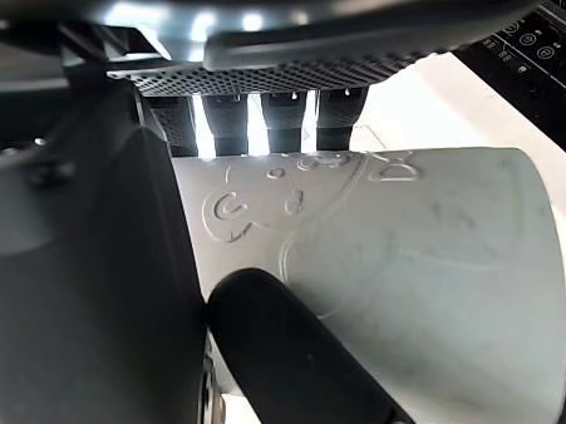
please estimate depth for the spot at (348, 227) -> 9.6cm
Verify: the spot at (270, 169) has smaller depth from the camera than the spot at (310, 256). Write 1 for yes and 0 for no. -> 0
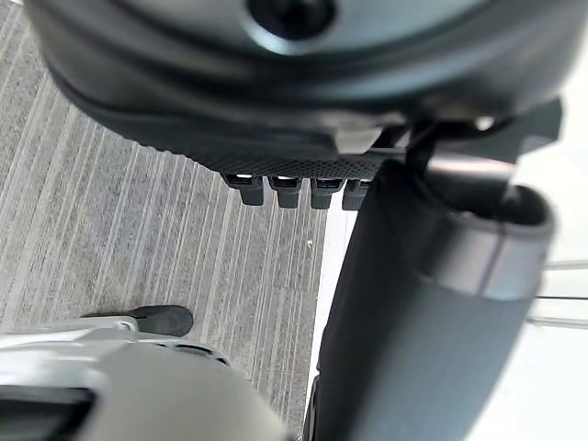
please estimate depth for the spot at (197, 241) -> 59.6cm
Verify: the spot at (242, 254) has smaller depth from the camera than the spot at (322, 246). Write 1 for yes and 0 for no. -> 1
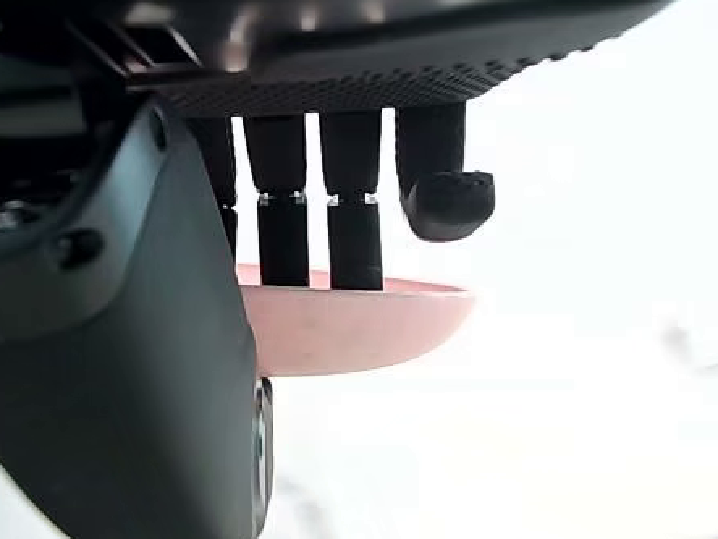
please estimate depth for the spot at (408, 329) -> 11.3cm
Verify: the spot at (623, 251) has smaller depth from the camera than the spot at (133, 279). Write 1 for yes and 0 for no. -> 0
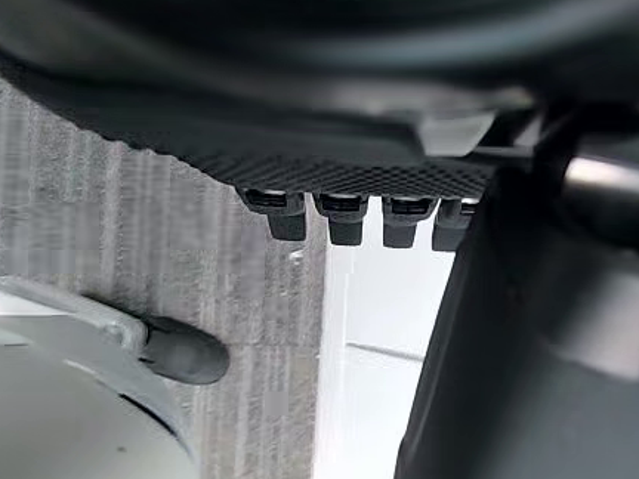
please estimate depth for the spot at (187, 226) -> 59.9cm
Verify: the spot at (148, 206) has smaller depth from the camera than the spot at (68, 398). Write 1 for yes and 0 for no. -> 0
